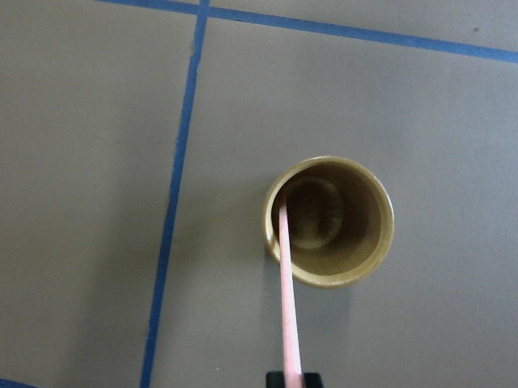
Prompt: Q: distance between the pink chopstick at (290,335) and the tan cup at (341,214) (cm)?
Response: The distance is about 18.9 centimetres.

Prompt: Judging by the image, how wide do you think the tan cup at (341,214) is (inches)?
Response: 3.5 inches

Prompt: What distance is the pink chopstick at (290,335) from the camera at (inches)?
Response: It's roughly 6.5 inches from the lens.

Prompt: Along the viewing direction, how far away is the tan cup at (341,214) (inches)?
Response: Its depth is about 13.3 inches.

